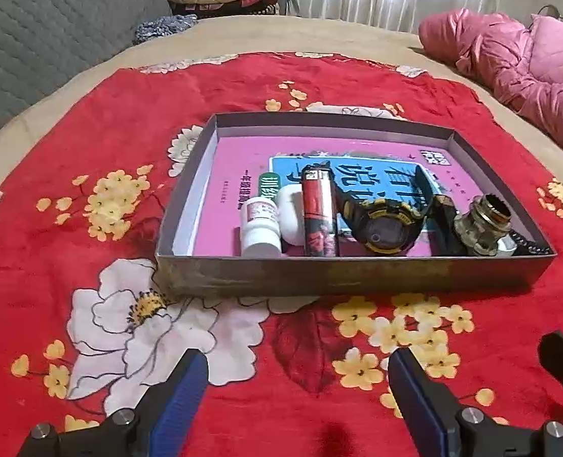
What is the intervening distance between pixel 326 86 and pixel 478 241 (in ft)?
1.235

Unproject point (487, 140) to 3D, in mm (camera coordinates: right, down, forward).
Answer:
(325, -154, 407)

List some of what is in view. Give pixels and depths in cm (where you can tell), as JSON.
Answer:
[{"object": "pink book", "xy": [242, 200]}, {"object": "white case", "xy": [291, 216], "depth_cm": 21.6}, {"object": "grey box", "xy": [353, 274], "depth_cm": 18.1}, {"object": "red floral blanket", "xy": [253, 84], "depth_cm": 45.9}]

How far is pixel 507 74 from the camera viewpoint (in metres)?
0.618

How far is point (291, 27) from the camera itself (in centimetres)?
110.3

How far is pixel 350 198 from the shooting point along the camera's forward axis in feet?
0.707

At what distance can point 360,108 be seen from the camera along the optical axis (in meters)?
0.391

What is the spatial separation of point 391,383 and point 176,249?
159 mm

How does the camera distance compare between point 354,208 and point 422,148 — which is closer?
point 354,208

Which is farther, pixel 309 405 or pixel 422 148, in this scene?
pixel 422 148

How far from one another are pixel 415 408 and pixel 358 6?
115.91 inches

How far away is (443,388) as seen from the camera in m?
0.077

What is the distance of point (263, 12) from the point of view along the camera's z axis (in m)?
1.561

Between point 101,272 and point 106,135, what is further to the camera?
point 106,135

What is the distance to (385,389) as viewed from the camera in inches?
6.03

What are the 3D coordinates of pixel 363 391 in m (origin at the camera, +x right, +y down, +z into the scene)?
(0.046, 0.091, 0.153)

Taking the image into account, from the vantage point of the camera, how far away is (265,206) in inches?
8.35

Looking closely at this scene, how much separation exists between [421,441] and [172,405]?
7.6 centimetres
